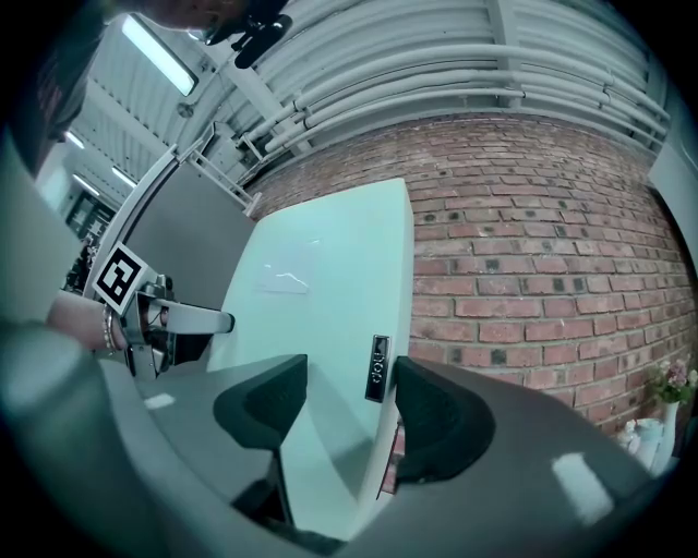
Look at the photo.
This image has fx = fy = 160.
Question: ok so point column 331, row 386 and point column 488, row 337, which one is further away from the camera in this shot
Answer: point column 488, row 337

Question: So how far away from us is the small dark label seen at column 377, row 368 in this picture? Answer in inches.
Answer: 3.2 inches

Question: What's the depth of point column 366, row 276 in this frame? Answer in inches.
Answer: 4.1 inches

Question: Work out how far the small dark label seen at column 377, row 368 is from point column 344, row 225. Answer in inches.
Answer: 4.0 inches

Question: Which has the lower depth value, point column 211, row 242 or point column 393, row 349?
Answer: point column 393, row 349

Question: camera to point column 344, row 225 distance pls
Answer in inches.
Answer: 4.9 inches

